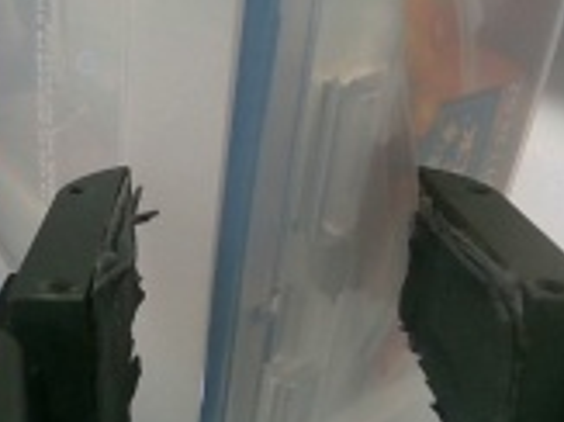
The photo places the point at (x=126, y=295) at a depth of 8.3 centimetres.
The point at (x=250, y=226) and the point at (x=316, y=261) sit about 1.3 centimetres from each other.
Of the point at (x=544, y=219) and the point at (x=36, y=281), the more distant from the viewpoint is the point at (x=544, y=219).
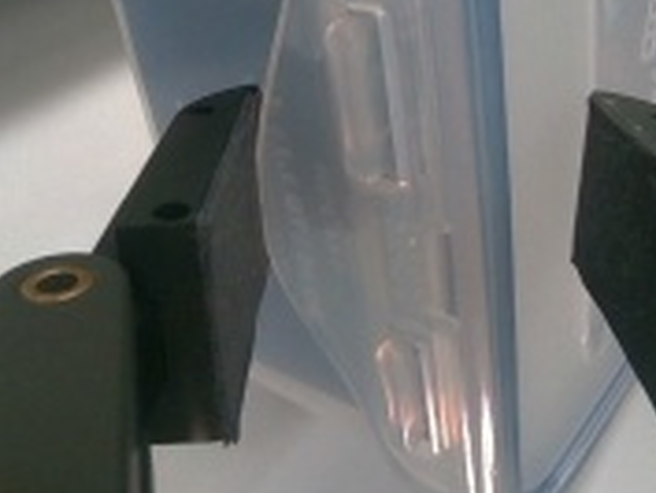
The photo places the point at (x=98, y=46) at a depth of 25.9 centimetres.
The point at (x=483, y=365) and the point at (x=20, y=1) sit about 20.0 centimetres from each other.
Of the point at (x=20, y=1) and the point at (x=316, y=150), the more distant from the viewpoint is the point at (x=20, y=1).
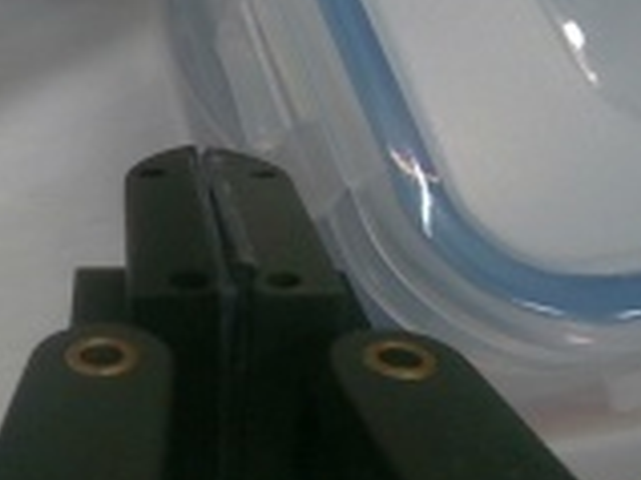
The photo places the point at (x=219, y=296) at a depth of 8.4 centimetres.
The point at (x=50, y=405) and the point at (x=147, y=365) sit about 1.0 centimetres from each other.
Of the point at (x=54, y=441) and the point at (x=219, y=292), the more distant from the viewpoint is the point at (x=219, y=292).
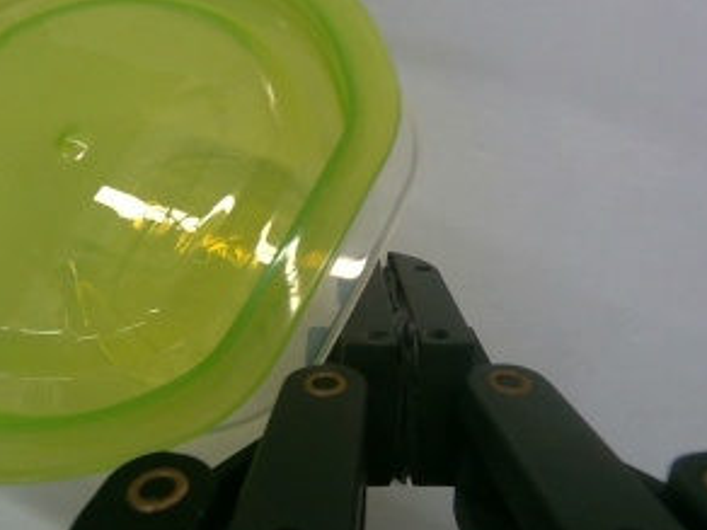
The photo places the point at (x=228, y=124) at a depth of 15.7 centimetres.
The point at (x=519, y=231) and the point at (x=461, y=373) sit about 7.4 centimetres from each other.
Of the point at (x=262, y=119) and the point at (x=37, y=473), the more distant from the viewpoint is the point at (x=262, y=119).
